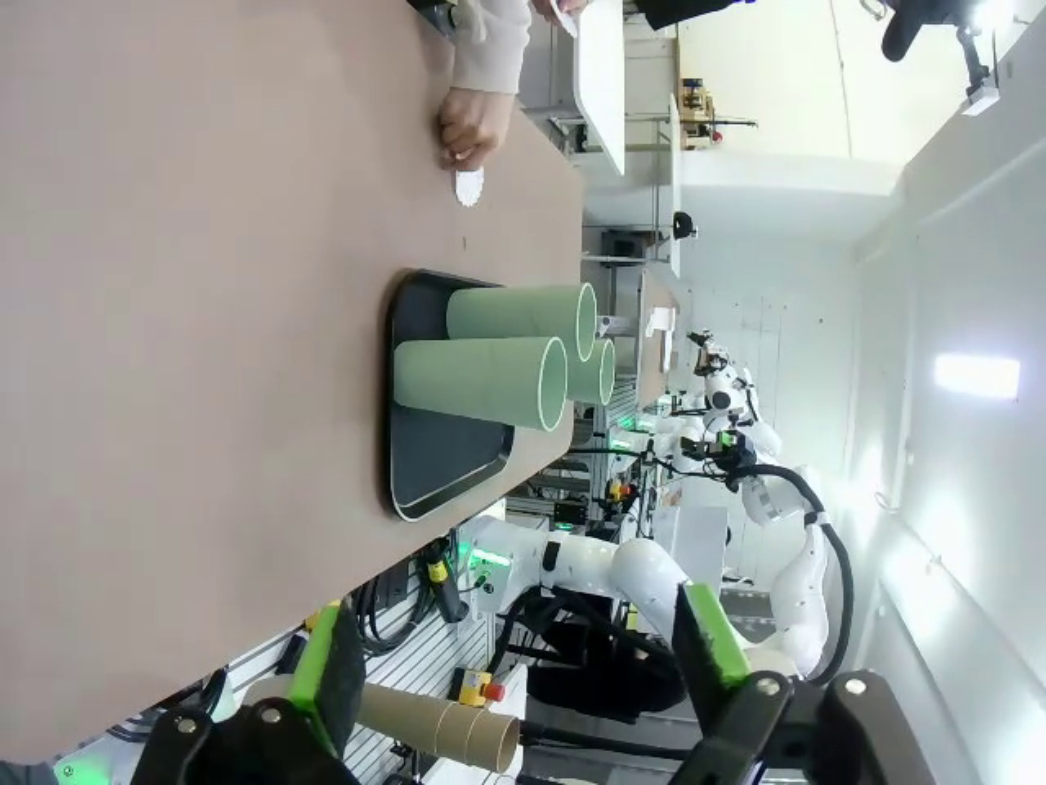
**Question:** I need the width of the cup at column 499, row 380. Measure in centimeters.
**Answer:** 7.3

